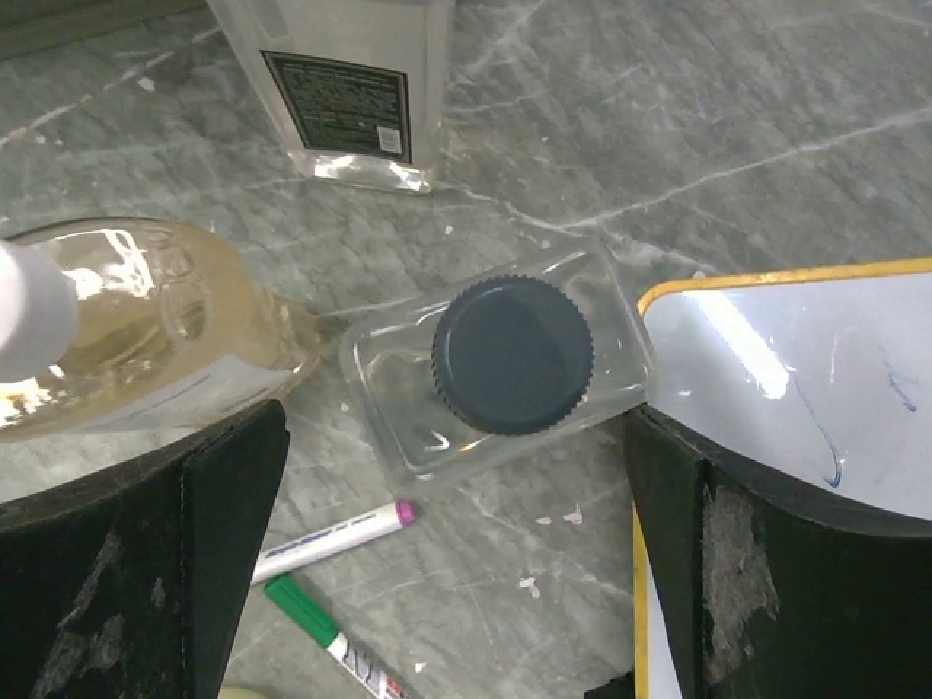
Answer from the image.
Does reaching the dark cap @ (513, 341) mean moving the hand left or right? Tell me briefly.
Easy: right.
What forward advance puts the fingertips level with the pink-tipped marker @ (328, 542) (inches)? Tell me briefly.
Looks like 0.8 inches.
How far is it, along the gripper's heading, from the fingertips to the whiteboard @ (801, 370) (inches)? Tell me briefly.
2.6 inches or so.
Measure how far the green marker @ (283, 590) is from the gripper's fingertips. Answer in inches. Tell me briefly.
About 7.1 inches.
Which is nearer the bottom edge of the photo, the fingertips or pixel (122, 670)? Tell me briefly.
Pixel (122, 670) is nearer the bottom of the photo than the fingertips.
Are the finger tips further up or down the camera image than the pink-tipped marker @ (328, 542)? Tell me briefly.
In the camera image, the finger tips appear further up.
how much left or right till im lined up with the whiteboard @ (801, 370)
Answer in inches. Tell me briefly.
About 5.7 inches to the right.
